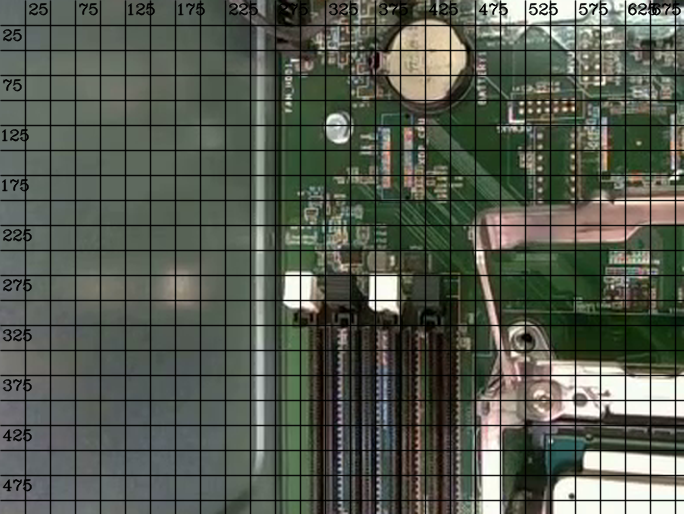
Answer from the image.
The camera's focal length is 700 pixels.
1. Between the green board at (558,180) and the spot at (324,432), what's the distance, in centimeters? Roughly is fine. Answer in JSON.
{"result_cm": 7}
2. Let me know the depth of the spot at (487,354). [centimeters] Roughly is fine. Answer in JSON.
{"result_cm": 14}
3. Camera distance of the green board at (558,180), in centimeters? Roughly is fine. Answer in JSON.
{"result_cm": 14}
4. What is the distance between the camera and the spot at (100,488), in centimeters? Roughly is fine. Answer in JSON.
{"result_cm": 11}
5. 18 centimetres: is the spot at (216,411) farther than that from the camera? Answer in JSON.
{"result": false}
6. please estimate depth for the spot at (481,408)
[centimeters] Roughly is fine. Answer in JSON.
{"result_cm": 14}
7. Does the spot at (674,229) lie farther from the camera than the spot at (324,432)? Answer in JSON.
{"result": false}
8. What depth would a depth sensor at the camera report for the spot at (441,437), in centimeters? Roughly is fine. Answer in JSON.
{"result_cm": 15}
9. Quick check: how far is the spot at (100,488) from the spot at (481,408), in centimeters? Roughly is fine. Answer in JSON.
{"result_cm": 7}
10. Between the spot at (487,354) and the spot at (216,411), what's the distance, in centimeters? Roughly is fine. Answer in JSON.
{"result_cm": 6}
